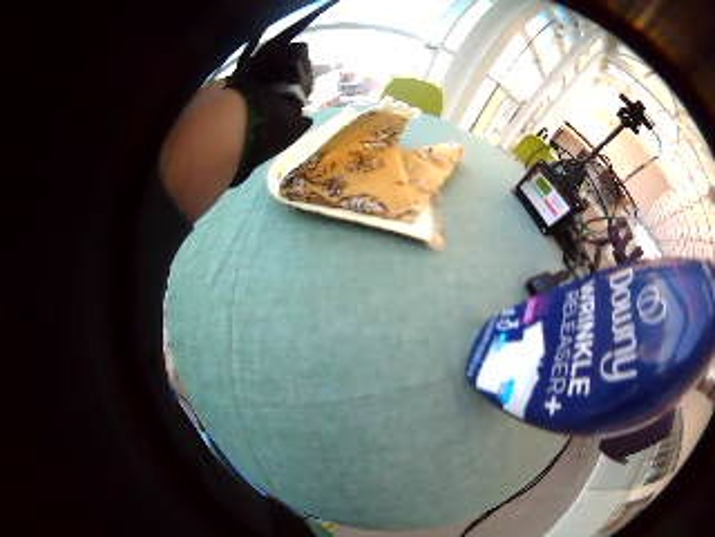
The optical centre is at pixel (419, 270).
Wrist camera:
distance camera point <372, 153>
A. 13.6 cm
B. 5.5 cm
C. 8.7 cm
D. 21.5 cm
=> D
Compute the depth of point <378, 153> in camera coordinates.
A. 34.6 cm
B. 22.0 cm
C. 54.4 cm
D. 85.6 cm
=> B
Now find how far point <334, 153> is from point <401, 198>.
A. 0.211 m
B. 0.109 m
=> B
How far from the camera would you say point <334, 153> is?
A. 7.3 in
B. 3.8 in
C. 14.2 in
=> A
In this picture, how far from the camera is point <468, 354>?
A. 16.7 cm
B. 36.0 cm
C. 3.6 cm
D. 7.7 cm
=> A
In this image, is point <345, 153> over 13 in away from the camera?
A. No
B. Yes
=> A
